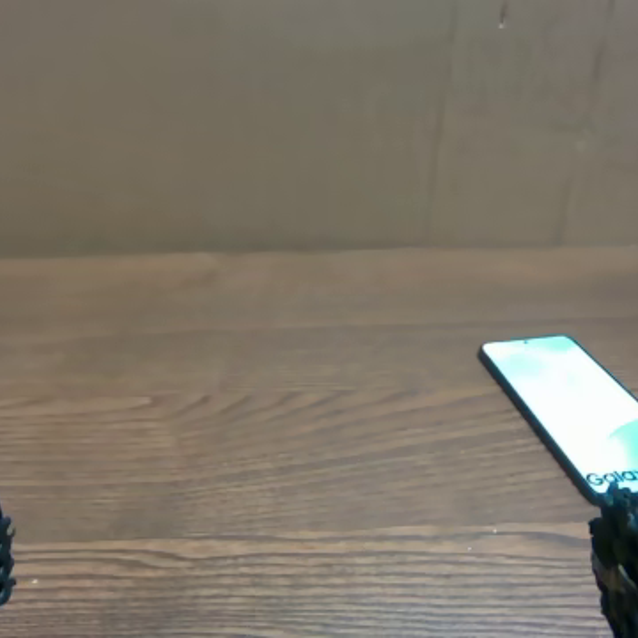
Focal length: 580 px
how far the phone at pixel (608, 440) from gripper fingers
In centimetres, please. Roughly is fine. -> 32
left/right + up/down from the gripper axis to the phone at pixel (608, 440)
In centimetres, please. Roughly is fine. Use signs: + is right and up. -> [20, -14]
